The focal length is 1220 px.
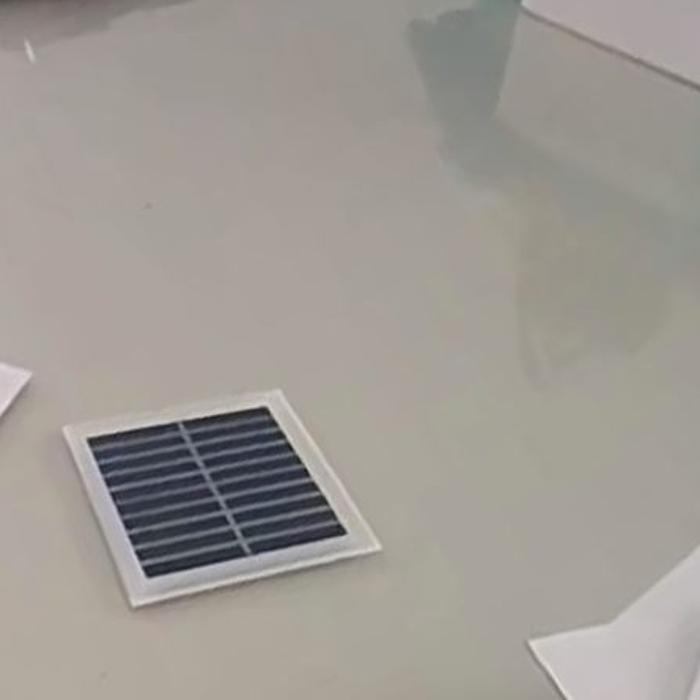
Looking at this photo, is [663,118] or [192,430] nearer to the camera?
[192,430]

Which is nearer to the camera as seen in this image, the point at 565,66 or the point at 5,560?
the point at 5,560

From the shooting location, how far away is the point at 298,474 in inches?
19.08

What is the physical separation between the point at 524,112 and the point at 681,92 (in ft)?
0.44

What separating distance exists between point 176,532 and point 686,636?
17.5cm

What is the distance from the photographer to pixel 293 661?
40.9 cm

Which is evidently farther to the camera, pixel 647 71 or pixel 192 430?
pixel 647 71

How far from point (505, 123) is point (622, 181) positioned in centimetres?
11.7

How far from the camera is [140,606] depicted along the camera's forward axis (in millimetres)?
419

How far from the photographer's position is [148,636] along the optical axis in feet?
1.35

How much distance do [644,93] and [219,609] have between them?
0.62 meters

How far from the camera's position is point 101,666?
40.0 cm

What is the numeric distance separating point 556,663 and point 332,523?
0.381 ft

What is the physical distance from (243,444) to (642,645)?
0.17 meters

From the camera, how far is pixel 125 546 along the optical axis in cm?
43.6

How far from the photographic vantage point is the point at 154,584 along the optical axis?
0.43 m

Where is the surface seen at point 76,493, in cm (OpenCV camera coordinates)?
(-10.2, 5.3, 45.5)

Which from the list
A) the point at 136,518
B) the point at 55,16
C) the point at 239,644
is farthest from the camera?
the point at 55,16

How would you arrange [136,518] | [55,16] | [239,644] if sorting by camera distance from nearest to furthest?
[239,644], [136,518], [55,16]

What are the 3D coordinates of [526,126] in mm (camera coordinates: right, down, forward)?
(140, -179, 984)

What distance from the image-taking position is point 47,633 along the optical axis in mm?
405

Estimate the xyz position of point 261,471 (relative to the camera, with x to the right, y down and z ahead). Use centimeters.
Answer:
(-3.5, 4.7, 48.3)

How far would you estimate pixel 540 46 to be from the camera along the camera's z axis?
38.17 inches
